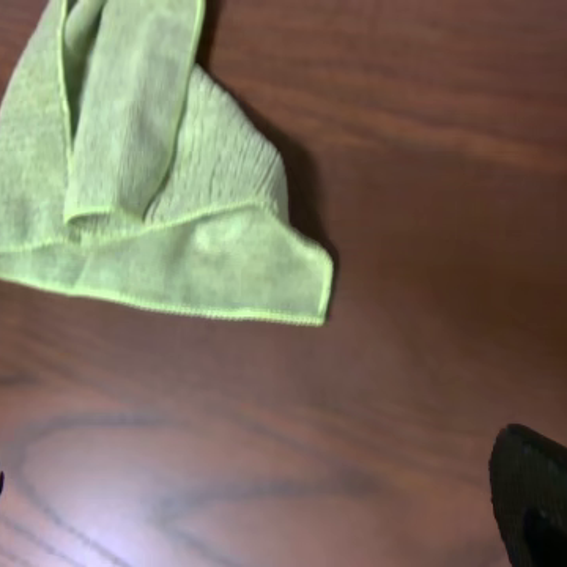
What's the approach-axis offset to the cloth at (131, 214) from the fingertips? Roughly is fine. 20 cm
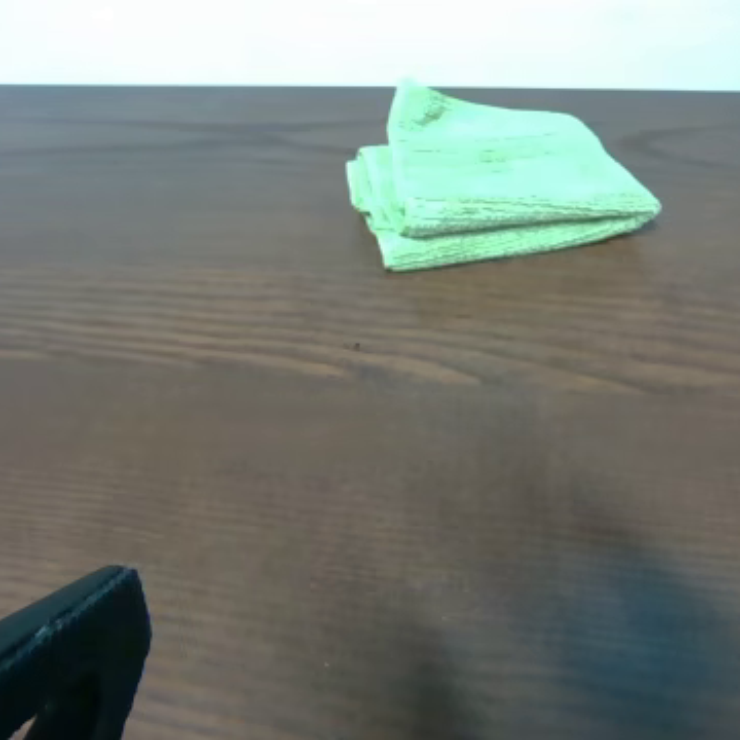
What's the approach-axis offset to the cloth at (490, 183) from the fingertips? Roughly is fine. 31 cm
